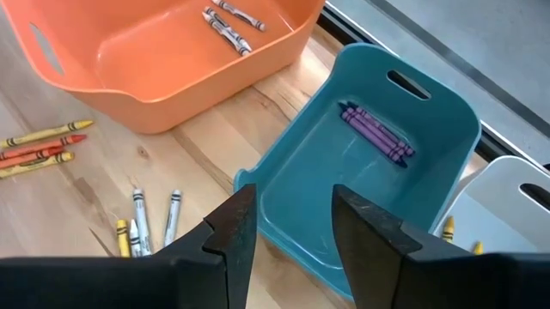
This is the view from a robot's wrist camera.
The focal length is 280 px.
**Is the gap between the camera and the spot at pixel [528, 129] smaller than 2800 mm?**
Yes

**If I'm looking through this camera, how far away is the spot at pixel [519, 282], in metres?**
0.036 m or so.

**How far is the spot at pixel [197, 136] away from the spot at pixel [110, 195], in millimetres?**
105 mm or so.

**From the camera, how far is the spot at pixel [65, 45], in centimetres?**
The spot at pixel [65, 45] sits about 27.5 cm away.

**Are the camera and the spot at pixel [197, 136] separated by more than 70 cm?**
No

